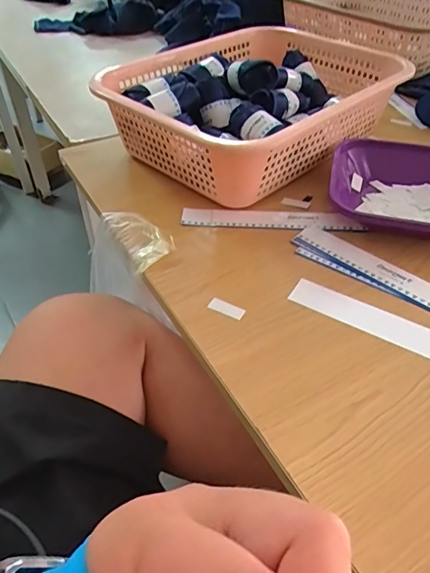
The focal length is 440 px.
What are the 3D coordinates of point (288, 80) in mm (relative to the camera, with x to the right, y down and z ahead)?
(105, -296, 637)

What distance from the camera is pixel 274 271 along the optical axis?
459 mm

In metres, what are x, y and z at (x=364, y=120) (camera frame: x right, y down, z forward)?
(0.205, -0.228, 0.610)

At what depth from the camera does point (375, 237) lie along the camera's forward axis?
0.500 m

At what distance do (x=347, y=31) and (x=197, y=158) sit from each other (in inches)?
21.44

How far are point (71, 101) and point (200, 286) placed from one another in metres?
0.625

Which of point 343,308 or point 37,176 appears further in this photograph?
point 37,176

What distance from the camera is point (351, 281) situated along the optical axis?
0.450 meters

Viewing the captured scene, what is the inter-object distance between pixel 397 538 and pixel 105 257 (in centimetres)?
44.5

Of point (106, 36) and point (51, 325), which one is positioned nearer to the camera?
point (51, 325)

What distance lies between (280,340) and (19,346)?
0.895ft

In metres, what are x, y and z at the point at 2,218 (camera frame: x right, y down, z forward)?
(-0.919, -0.293, 1.924)

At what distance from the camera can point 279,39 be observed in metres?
0.727

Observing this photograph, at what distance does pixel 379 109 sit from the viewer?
0.626 m

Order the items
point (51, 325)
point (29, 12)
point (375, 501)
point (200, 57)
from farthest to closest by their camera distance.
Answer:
point (29, 12)
point (200, 57)
point (51, 325)
point (375, 501)

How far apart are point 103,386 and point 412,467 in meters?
0.283

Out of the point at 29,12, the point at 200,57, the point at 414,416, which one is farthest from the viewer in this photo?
the point at 29,12

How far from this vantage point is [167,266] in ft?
1.528

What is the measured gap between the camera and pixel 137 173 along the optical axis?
2.035 ft

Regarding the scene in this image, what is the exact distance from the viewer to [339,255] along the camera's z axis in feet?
1.565

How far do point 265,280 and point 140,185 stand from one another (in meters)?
0.253

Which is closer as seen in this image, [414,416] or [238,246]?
[414,416]

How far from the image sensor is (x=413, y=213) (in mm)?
526
